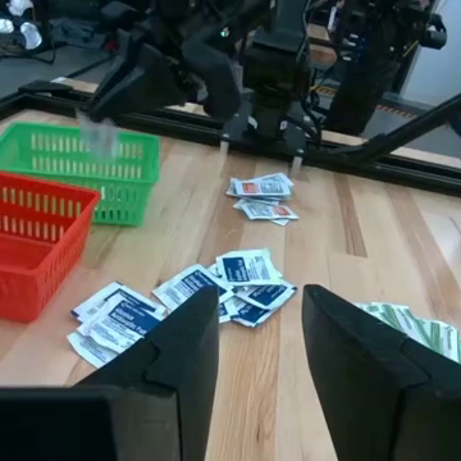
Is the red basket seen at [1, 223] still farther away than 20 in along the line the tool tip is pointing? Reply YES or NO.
NO
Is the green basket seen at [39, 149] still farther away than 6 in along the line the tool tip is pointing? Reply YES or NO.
YES
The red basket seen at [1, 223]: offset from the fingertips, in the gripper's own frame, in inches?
8.1 in left, then 2.3 in down, then 9.5 in forward
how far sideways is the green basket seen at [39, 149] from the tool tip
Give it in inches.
8.4 in left
